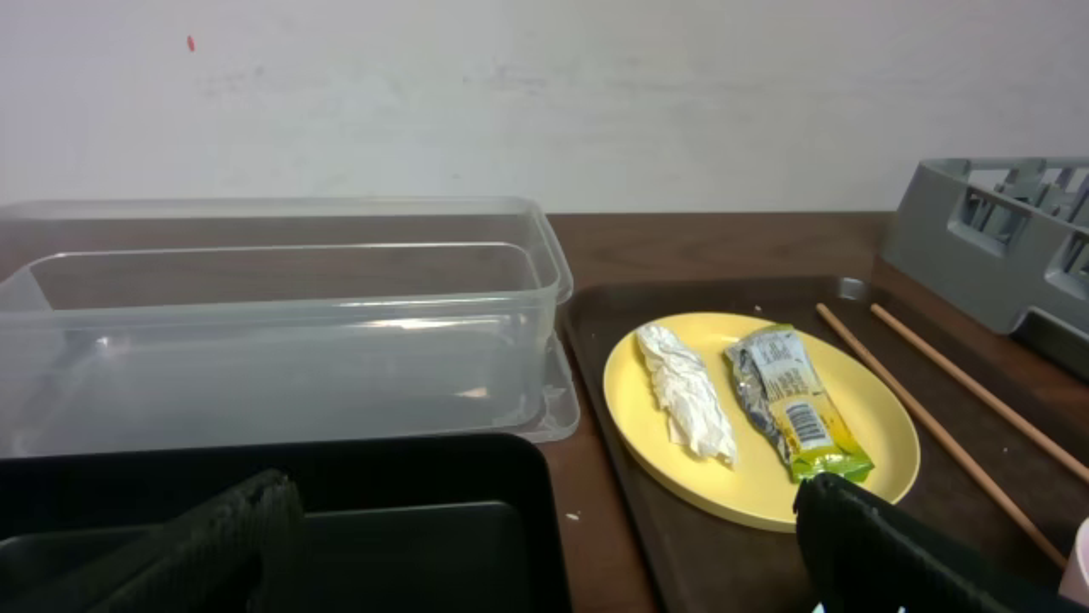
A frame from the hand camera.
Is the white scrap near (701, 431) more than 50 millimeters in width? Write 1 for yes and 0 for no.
0

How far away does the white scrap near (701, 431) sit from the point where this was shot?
Around 31.5 centimeters.

